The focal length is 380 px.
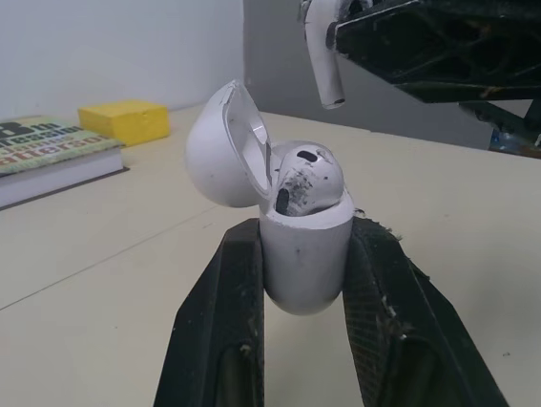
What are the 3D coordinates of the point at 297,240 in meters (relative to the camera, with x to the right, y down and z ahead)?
(0.005, 0.007, 0.074)

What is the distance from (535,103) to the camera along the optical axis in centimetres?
11.0

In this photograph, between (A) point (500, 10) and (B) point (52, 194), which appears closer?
(A) point (500, 10)

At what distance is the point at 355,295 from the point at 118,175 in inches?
17.19

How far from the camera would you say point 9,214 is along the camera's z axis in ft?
1.182

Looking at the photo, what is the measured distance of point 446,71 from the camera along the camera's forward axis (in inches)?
3.45

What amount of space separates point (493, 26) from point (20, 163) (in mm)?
437

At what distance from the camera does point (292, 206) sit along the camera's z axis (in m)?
0.076

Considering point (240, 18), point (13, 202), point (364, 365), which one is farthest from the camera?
point (240, 18)

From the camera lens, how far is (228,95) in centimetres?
8.0

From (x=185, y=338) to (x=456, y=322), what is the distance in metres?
0.045

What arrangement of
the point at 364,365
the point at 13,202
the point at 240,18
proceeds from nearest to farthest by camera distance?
the point at 364,365, the point at 13,202, the point at 240,18

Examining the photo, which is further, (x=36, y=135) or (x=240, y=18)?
(x=240, y=18)

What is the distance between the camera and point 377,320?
65 mm

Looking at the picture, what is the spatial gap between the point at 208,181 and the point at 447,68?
0.202ft

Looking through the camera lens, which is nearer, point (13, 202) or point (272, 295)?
point (272, 295)

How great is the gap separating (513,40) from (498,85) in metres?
0.011

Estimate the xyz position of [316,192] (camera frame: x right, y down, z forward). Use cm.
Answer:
(0.9, -0.2, 7.6)

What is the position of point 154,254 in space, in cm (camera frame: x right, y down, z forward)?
(-9.2, 4.1, 29.7)

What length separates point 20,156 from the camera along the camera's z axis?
0.407 metres

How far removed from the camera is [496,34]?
0.267 feet

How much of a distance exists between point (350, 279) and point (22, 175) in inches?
16.34

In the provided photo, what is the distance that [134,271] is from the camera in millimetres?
276
